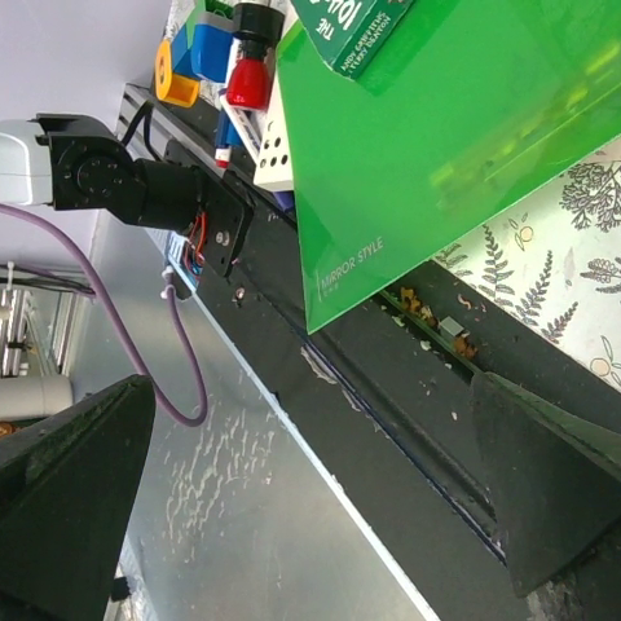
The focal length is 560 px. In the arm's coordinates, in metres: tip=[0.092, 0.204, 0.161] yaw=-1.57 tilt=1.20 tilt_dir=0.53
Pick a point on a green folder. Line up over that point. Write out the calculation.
Green folder: at (505, 83)
Going straight down, the gripper lands at: (604, 370)
Offset right in the image ~ -0.031 m
Offset up in the image ~ 0.136 m
Image right, in the arm's axes = (cos(yaw), sin(yaw)) = (cos(-1.57), sin(-1.57)) = (0.001, -1.000)
Image up, in the arm's axes = (-sin(yaw), cos(yaw)) = (1.000, 0.001)
Move = offset right * image right + offset up * image up = -0.031 * (0.001, -1.000) + 0.136 * (1.000, 0.001) = (0.136, 0.031) m
Target = tip + move = (0.092, 0.204) + (0.136, 0.031) = (0.228, 0.235) m
Distance to move = sqrt(0.136**2 + 0.031**2) = 0.139 m
Lined up already (within 0.02 m)? 0.139 >= 0.02, so no
